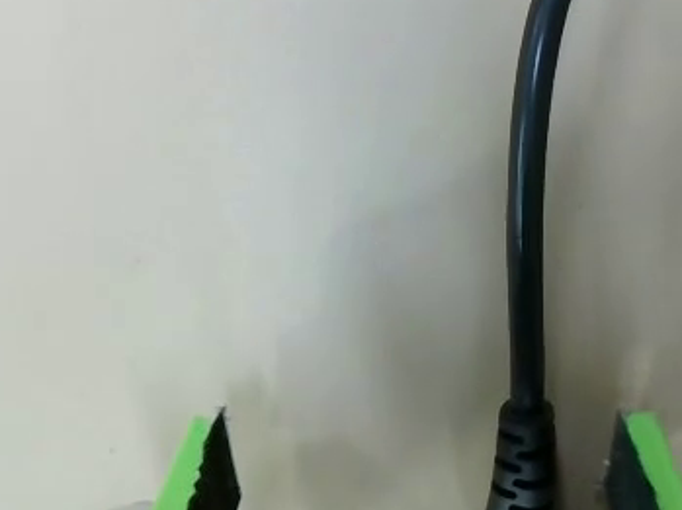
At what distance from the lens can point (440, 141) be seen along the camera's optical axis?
14.6 cm

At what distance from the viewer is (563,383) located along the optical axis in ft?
0.493

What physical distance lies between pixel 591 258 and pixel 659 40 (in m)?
0.049

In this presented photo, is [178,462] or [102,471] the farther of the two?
[102,471]

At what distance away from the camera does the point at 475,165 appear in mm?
146

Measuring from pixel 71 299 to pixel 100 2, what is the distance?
0.242ft

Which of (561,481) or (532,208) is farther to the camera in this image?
(561,481)

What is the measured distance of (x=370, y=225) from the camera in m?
0.153

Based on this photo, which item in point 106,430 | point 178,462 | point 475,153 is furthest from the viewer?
point 106,430

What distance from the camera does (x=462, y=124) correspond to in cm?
14.5

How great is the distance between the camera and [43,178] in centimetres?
16.7

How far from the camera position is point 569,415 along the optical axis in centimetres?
15.1

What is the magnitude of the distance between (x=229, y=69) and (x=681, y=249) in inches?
4.20

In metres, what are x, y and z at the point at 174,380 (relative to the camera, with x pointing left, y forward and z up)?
(0.041, 0.170, -0.031)

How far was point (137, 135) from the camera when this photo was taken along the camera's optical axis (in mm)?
160

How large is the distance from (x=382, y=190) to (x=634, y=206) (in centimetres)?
5.4

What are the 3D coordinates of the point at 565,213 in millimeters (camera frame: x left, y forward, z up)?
(-47, 143, 9)

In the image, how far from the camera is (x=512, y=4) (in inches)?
5.42

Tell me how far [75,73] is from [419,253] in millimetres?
93

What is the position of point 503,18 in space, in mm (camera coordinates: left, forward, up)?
(-33, 139, 49)

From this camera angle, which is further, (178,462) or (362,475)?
(362,475)

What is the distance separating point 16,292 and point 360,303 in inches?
3.66

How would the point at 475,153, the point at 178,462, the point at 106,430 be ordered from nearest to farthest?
1. the point at 178,462
2. the point at 475,153
3. the point at 106,430
